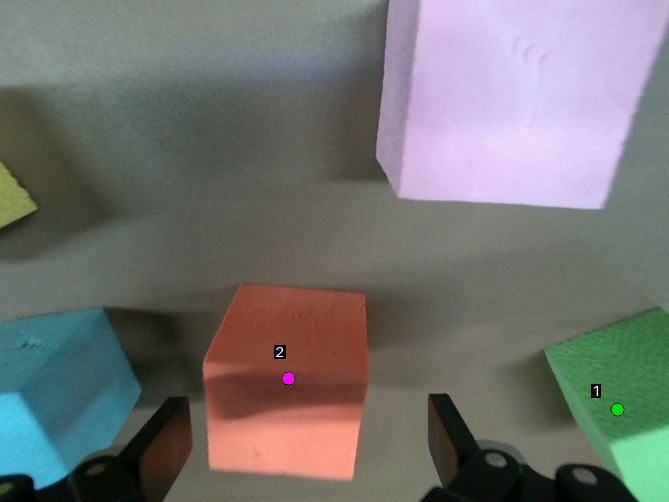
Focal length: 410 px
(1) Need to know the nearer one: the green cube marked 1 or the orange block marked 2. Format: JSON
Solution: {"value": "orange block"}
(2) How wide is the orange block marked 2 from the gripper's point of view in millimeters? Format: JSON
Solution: {"value_mm": 60}
